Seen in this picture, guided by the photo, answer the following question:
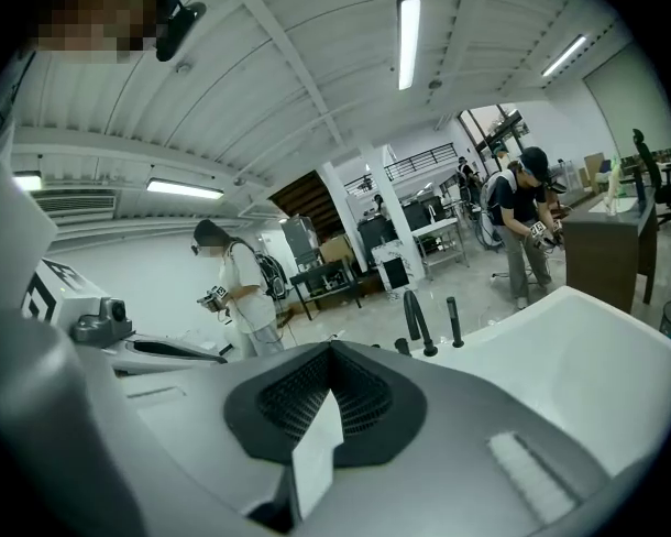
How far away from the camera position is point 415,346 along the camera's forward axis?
1380 millimetres

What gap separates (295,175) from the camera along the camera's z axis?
287.3 centimetres

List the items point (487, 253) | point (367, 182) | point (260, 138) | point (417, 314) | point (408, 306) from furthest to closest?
point (367, 182)
point (487, 253)
point (260, 138)
point (417, 314)
point (408, 306)

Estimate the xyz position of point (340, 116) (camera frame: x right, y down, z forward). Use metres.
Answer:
(0.082, -2.304, 1.962)

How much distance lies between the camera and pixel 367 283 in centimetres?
301.0

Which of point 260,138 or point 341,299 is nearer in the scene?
point 260,138

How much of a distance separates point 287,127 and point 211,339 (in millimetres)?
3815

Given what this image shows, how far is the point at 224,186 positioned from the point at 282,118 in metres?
1.67

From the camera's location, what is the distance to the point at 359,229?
10.262 feet

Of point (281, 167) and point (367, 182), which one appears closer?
point (281, 167)

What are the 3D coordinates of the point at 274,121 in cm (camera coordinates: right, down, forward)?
(-78.7, -189.6, 163.1)

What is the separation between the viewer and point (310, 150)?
8.659ft

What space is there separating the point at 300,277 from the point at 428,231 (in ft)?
7.16

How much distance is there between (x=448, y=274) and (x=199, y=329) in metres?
4.41

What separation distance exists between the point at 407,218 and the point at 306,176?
233.2cm

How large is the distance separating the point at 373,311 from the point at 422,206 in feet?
6.95

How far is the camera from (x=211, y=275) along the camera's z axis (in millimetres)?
3056

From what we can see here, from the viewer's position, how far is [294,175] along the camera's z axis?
9.337 ft

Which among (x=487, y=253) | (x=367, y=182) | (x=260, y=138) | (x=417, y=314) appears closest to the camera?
(x=417, y=314)

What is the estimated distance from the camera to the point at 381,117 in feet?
7.23

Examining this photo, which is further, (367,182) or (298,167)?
(367,182)

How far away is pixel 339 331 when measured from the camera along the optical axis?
86.02 inches

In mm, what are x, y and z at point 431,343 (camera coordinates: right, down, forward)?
(349, 276, 528)
